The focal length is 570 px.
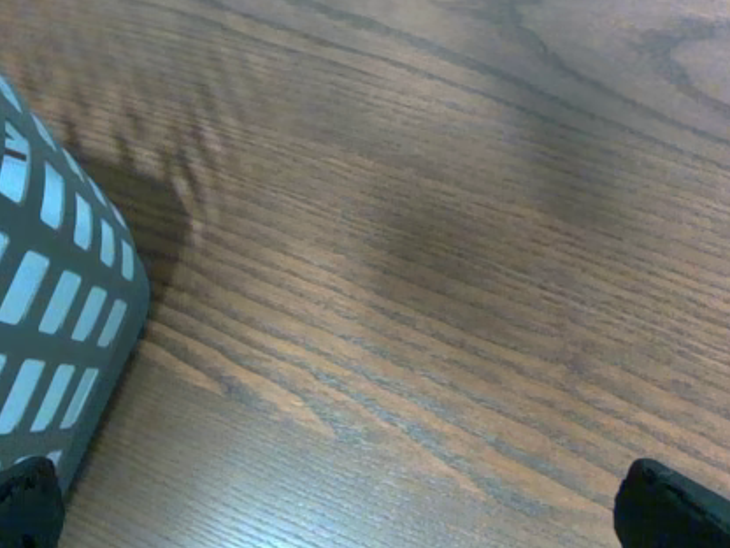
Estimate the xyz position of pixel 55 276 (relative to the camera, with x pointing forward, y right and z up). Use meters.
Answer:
(0.188, -0.105, -0.001)

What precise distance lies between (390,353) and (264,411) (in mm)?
69

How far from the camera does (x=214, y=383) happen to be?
0.934 feet

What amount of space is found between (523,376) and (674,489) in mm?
198

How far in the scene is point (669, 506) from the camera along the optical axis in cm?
8.2

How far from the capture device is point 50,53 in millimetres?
348

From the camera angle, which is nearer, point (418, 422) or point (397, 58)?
point (418, 422)

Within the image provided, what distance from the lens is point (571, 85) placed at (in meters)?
0.317

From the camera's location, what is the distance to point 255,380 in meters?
0.284

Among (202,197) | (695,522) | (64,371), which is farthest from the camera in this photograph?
(202,197)

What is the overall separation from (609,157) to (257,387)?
217 mm

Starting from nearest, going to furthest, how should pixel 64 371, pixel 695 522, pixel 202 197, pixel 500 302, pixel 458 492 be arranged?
pixel 695 522
pixel 64 371
pixel 458 492
pixel 500 302
pixel 202 197

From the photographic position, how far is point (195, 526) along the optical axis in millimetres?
266

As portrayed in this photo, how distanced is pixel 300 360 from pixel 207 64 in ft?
0.612

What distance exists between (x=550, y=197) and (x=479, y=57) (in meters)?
0.092

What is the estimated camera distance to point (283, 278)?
29.7 centimetres

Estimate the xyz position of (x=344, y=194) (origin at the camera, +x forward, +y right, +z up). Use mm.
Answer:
(308, -11, 43)

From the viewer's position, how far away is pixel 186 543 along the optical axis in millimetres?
265

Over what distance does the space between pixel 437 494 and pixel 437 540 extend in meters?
0.020

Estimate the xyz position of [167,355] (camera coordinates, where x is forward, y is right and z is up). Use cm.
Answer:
(29.0, -10.3, -4.2)

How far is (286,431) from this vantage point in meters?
0.276

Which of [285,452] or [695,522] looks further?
[285,452]
